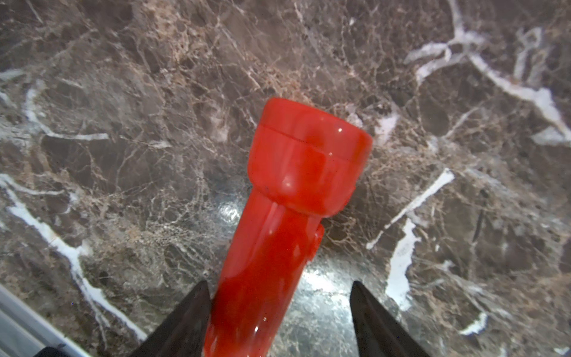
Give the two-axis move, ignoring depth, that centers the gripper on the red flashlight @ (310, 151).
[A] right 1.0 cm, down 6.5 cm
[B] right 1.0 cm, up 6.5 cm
B
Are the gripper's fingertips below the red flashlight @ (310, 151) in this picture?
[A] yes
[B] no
A
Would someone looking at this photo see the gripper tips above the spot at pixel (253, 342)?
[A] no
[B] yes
B
